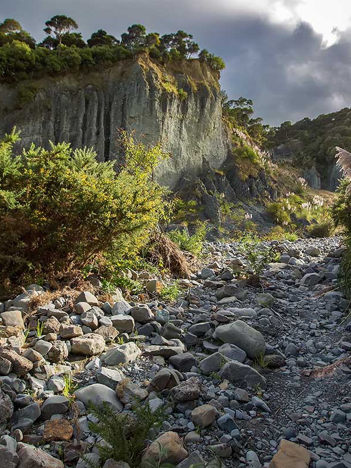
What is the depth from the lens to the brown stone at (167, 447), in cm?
213.1
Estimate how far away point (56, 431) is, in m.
2.322
